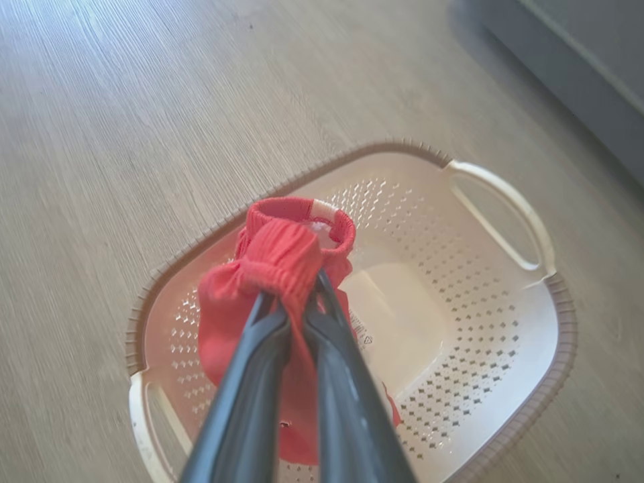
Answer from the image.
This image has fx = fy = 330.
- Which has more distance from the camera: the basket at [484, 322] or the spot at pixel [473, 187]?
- the basket at [484, 322]
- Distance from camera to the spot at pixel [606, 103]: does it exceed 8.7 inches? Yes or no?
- yes
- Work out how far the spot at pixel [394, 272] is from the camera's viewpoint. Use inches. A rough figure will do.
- 16 inches
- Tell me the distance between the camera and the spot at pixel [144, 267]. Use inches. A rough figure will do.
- 15 inches
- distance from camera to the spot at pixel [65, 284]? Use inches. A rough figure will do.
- 15 inches
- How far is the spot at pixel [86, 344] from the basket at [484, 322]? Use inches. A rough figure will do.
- 17 inches
